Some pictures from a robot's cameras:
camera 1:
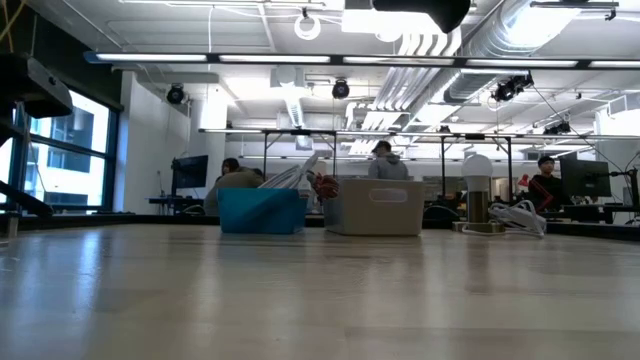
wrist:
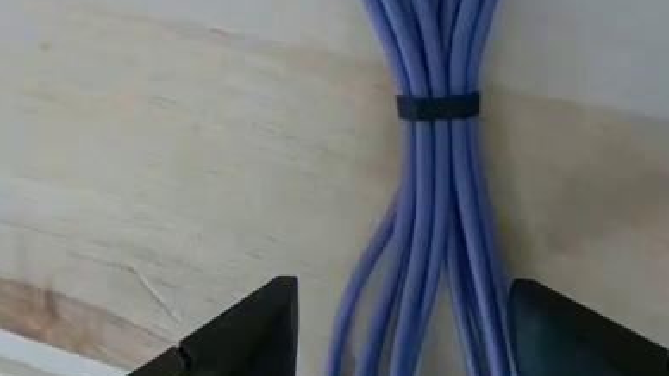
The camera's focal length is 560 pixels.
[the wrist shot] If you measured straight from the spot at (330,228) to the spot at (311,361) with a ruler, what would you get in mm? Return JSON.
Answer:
{"value_mm": 34}
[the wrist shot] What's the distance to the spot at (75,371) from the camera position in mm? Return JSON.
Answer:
{"value_mm": 153}
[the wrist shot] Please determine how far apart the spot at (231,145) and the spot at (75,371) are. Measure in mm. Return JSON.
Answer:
{"value_mm": 79}
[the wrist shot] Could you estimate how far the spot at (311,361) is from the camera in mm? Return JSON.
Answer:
{"value_mm": 135}
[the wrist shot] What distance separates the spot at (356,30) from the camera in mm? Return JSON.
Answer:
{"value_mm": 121}
